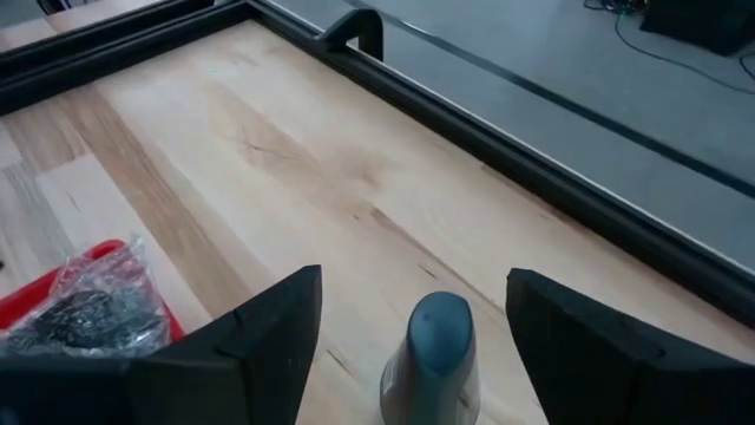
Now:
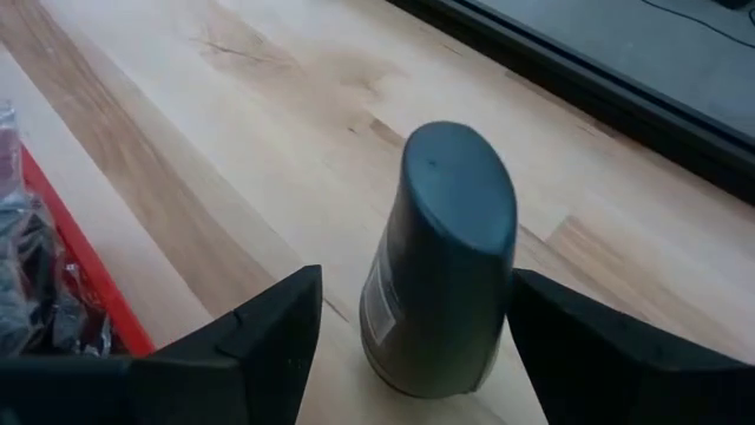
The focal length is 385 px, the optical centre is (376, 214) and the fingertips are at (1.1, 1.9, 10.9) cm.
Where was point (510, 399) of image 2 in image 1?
out of view
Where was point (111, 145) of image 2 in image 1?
[171, 231]
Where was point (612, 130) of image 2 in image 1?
[564, 215]
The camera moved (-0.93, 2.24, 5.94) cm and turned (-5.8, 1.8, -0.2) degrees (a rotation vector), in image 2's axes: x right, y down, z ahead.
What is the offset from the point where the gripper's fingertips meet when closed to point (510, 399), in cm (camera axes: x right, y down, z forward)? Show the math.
Same point in image 1: out of view, so can't triangulate
Estimated depth ≈ 14.5 cm
Right of the camera = (x - centre x) · depth / focal length = (510 - 376) · 14.5 / 385 = 5.0 cm
Down from the camera = (y - centre y) · depth / focal length = (399 - 214) · 14.5 / 385 = 7.0 cm
Offset = (right, down, depth) - fingertips = (5.0, 7.0, 14.5) - (1.1, 1.9, 10.9) = (3.9, 5.1, 3.6) cm
Would closing now pinch that exact spot? no
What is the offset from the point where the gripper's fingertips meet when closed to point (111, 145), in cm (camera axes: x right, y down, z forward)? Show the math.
Same point in image 1: (171, 231)
Lens distortion: small
With the camera's turn undone = (171, 231) rotated by (5.8, -1.8, 0.2) degrees = (155, 191)
Shift in y = 191 - 145 = 46 px
Pixels from centre = 191 - 214 = -23 px
Depth = (focal length · move down - pixels from centre · move ahead) / shift = (385 · 2.24 - (-23) · 5.94) / 46 = (862.4 - (-136.62)) / 46 = 999.02 / 46 = 21.7 cm
Right of the camera ≈ -15.1 cm
Down from the camera ≈ -3.9 cm
Offset = (right, down, depth) - fingertips = (-15.1, -3.9, 21.7) - (1.1, 1.9, 10.9) = (-16.2, -5.8, 10.8) cm
Would closing now pinch that exact spot? no
